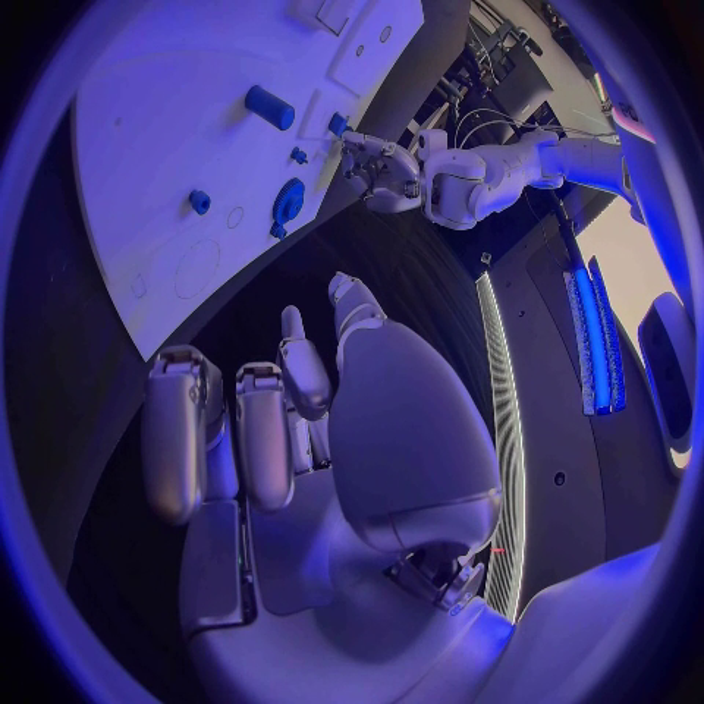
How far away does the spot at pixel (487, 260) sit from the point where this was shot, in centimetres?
237.5 cm.
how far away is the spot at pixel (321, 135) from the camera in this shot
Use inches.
8.0 in.
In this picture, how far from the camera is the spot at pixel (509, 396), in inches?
49.3 in.
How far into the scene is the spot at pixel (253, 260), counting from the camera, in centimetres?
28.1 cm.
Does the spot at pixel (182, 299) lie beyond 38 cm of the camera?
No.
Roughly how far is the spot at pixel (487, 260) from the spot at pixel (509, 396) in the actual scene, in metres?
1.942 m.
